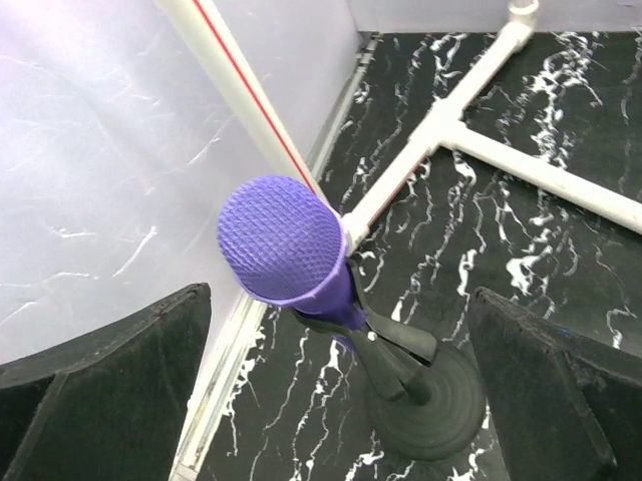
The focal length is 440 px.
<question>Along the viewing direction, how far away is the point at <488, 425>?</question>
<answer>0.371 meters</answer>
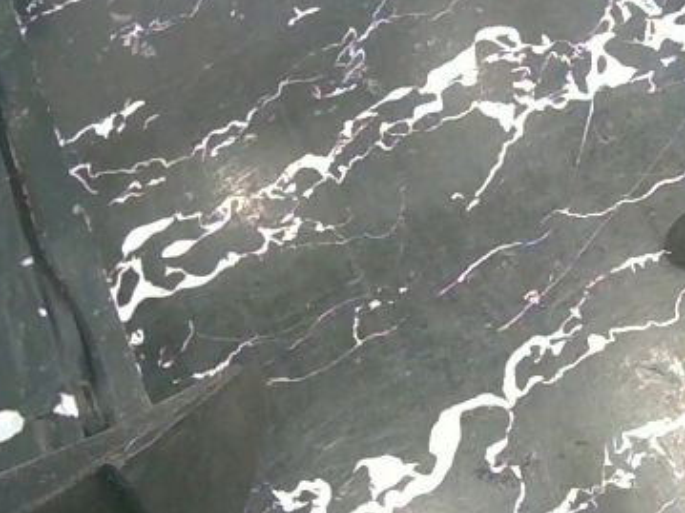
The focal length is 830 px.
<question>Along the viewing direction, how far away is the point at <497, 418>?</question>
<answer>0.319 meters</answer>
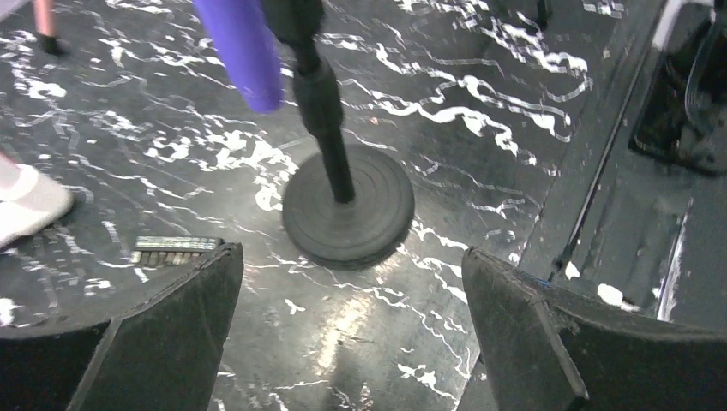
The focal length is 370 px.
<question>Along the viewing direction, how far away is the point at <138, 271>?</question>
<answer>0.306 meters</answer>
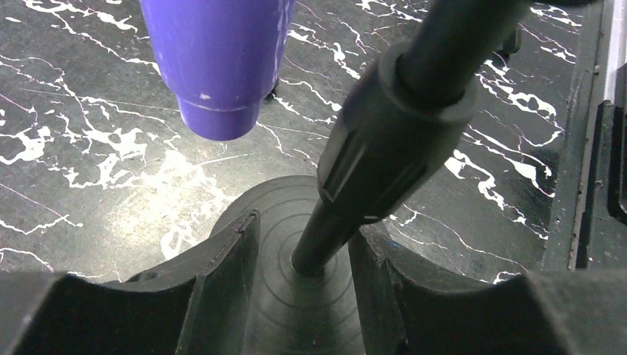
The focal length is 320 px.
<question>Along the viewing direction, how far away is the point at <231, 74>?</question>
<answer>0.069 meters</answer>
